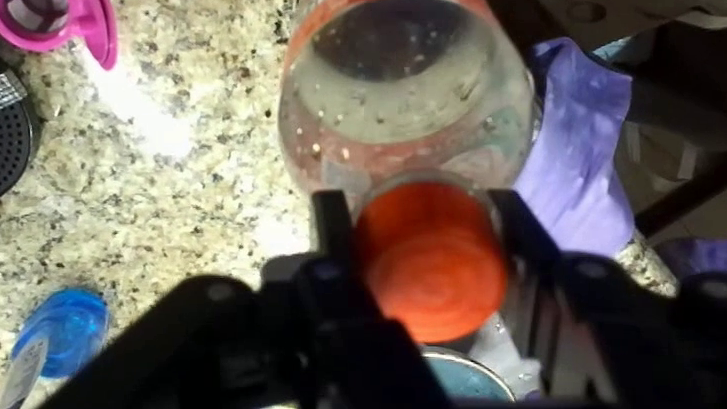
the point at (606, 125) distance from lens = 56 centimeters.
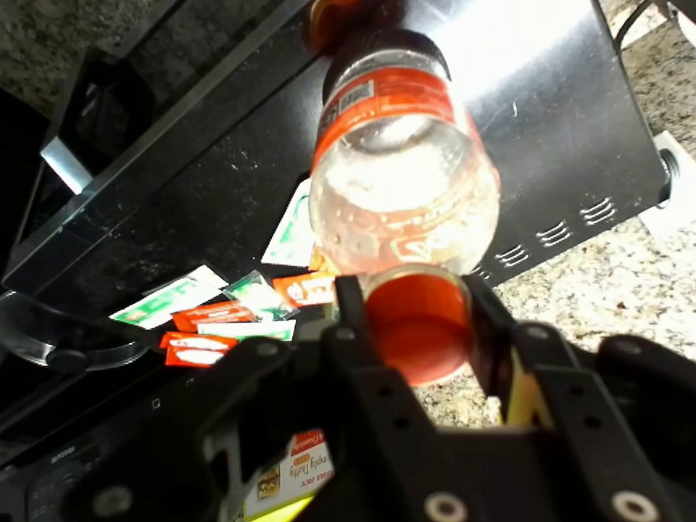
the point at (99, 260) distance from lens = 42 centimeters.
